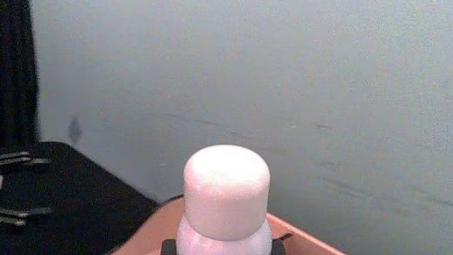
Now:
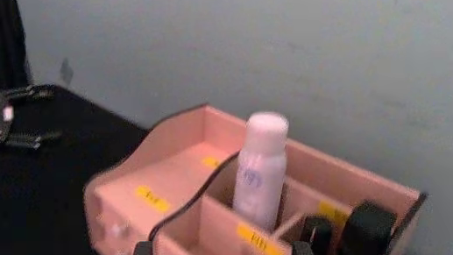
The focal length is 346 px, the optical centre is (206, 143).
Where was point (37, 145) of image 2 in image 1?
[20, 222]
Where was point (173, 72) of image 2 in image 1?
[183, 142]
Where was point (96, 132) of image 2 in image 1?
[96, 200]
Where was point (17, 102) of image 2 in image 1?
[9, 167]
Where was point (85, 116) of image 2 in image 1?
[87, 181]
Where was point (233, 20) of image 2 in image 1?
[252, 93]
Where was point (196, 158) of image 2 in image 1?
hidden
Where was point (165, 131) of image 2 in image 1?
[168, 214]
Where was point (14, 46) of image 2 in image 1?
[26, 102]
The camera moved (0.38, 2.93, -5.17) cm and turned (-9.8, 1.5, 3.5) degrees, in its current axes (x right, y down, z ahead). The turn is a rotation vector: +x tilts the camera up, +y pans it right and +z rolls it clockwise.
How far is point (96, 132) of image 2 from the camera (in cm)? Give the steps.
Same point in image 1: (96, 200)
Lens distortion: small
Without the rotation = (96, 200) rotated by (9.8, -1.5, -3.5) degrees = (90, 147)
Disparity in y = 147 - 132 = 15 px
Pixels from centre = 147 - 143 = 4 px
Depth = (focal length * move down - pixels from centre * move ahead) / disparity = (346 * 2.93 - 4 * (-5.17)) / 15 = (1013.78 - (-20.68)) / 15 = 1034.46 / 15 = 69.0 cm
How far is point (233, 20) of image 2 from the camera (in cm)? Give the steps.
Same point in image 1: (252, 93)
Lens distortion: small
Without the rotation = (252, 93) rotated by (9.8, -1.5, -3.5) degrees = (239, 28)
Disparity in y = 28 - 20 = 8 px, too small to triangulate
Depth by eye ~ 48.9 cm
